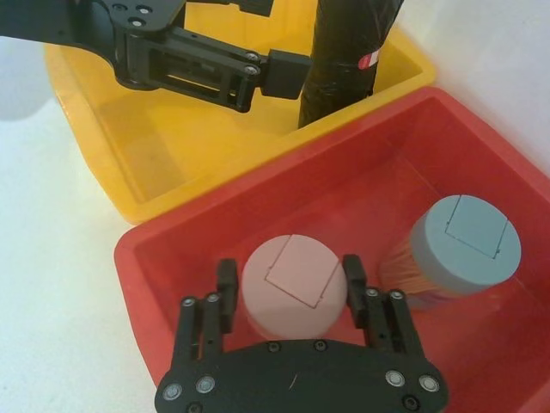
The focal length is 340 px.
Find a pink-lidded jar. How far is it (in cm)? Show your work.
Pixel: (292, 284)
Edges: (241, 286), (345, 286)
Apparent size = 345 − 241 = 104 px
True size ≈ 5.0 cm
Depth = focal length × true size / apparent size = 340 × 5.0 / 104 = 16.3 cm
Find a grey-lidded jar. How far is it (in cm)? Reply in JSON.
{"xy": [464, 237], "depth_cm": 17.0}
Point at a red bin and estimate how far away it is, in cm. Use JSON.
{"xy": [172, 257], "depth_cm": 20.7}
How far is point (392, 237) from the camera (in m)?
0.256
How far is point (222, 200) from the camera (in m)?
0.192
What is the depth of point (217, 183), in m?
0.195
